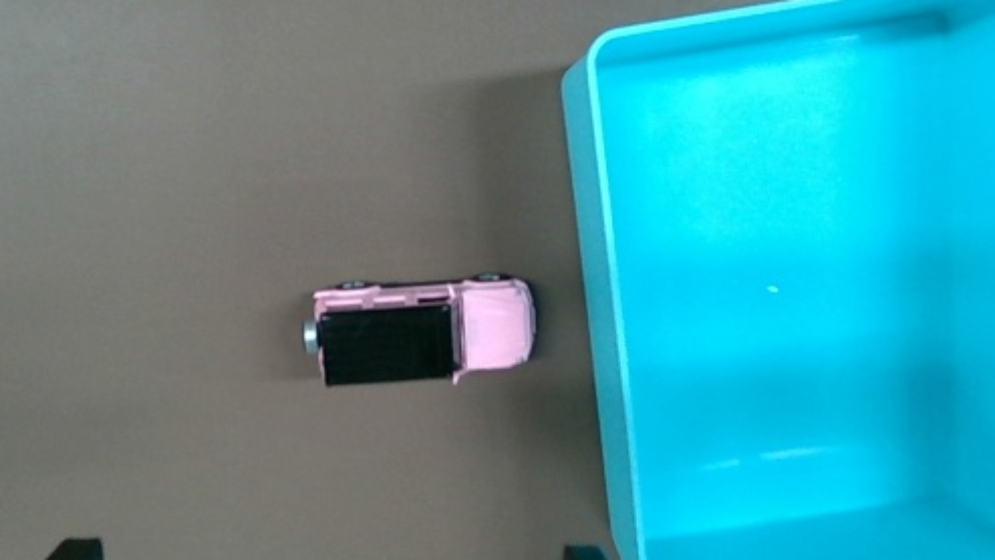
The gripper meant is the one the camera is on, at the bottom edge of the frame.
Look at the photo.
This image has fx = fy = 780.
The TCP reaches the teal bin @ (800, 170) after a tool-frame translation of 0.25 metres to the right, 0.09 metres up and 0.30 metres forward.
Judging by eye, the pink jeep toy @ (401, 331) is 0.42 metres from the camera.
Laterally, the pink jeep toy @ (401, 331) lies away from the gripper tips by 0.02 metres to the right.
